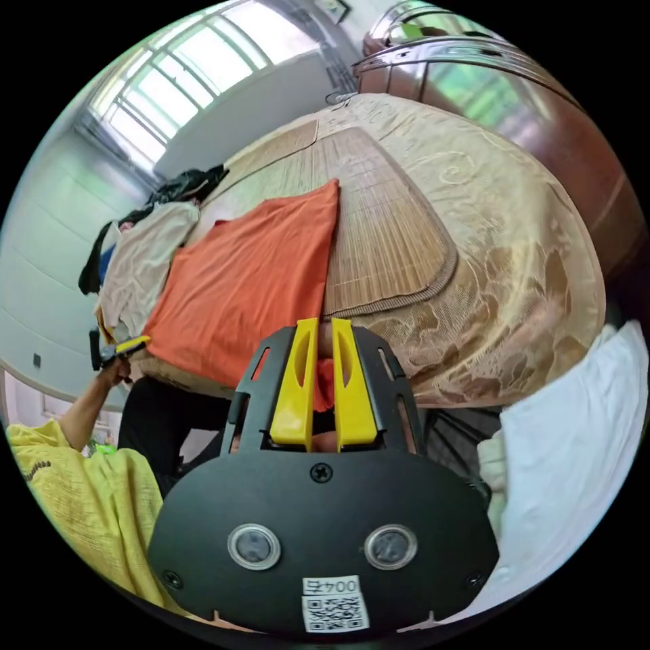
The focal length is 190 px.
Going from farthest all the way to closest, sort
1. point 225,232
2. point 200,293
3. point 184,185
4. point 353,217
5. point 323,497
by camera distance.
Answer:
1. point 184,185
2. point 225,232
3. point 200,293
4. point 353,217
5. point 323,497

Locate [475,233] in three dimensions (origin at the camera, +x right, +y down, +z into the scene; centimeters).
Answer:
(18.5, -11.9, 17.3)

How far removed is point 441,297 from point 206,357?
1.206 ft

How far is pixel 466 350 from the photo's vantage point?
18.0cm

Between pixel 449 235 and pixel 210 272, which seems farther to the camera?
pixel 210 272

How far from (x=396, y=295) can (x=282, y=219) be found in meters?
0.287

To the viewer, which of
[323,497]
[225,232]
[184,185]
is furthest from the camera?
[184,185]

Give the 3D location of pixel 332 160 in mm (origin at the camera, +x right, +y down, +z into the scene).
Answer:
(15, -468, 402)

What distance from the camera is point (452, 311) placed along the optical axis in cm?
17.7

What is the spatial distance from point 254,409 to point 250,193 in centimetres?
71.5

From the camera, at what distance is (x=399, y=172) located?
0.903 feet

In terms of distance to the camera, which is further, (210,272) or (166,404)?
(166,404)

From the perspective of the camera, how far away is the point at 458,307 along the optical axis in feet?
0.573

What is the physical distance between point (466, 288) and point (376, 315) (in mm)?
108

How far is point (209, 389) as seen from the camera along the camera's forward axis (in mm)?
403

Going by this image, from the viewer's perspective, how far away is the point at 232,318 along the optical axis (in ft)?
0.960

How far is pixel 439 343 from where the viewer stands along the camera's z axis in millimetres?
188

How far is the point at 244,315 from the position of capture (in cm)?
28.2

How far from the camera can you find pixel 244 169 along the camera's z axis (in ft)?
2.300

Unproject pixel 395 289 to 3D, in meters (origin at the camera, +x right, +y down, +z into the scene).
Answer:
(0.078, -0.046, 0.205)

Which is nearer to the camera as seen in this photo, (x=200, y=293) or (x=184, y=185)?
(x=200, y=293)

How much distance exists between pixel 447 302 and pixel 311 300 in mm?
164

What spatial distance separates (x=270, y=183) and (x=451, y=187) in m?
0.540
